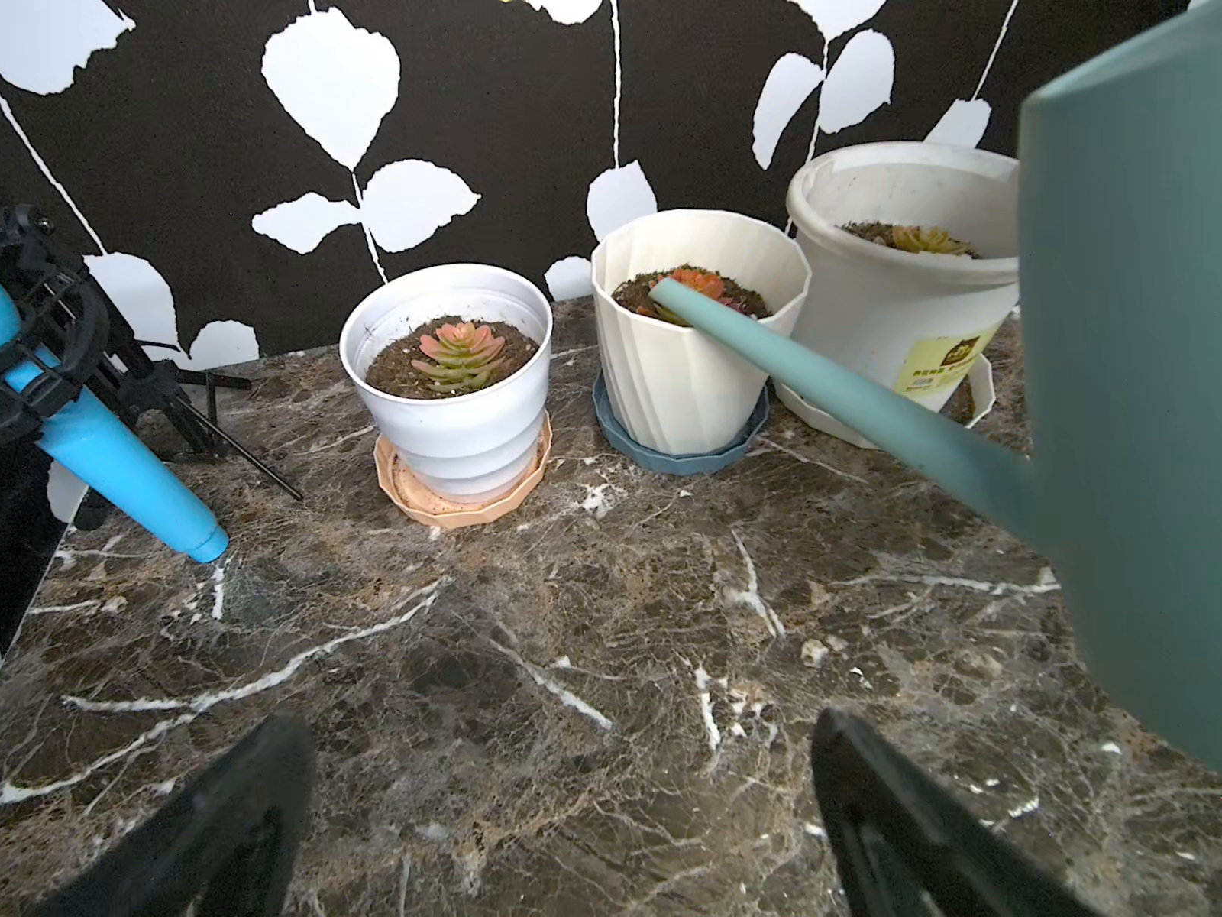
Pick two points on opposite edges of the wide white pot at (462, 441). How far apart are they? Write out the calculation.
True size ~ 14.8 cm
Edges: (434, 490), (450, 264)
Apparent size = sqrt((450 - 434)**2 + (490 - 264)**2) = 227 px
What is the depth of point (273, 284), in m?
0.491
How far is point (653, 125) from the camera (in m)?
0.474
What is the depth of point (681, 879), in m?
0.234
